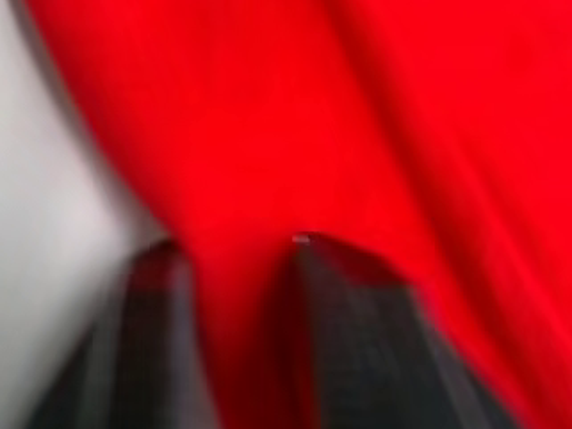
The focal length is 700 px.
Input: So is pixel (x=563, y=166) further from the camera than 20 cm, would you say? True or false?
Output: False
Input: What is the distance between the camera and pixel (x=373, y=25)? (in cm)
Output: That's 11.4 cm.
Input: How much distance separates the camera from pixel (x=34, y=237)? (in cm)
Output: Roughly 9.6 cm.
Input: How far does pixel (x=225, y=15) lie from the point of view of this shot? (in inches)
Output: About 4.3 in from the camera.
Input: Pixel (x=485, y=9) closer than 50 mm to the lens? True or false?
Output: False
